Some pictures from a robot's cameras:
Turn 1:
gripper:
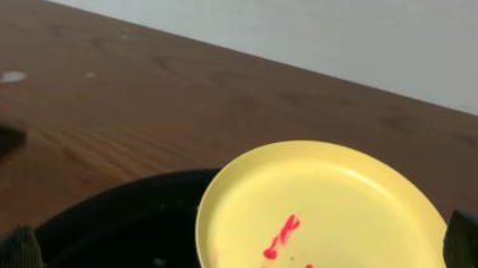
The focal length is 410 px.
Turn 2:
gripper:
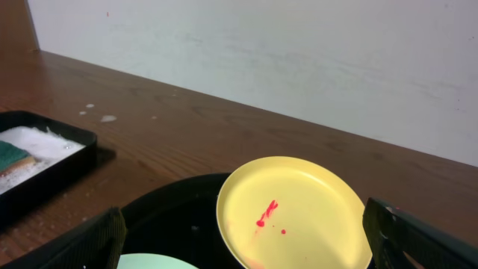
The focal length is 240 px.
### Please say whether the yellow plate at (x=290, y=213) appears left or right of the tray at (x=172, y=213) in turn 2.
right

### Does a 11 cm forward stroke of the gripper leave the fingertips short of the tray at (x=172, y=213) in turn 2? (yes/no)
yes

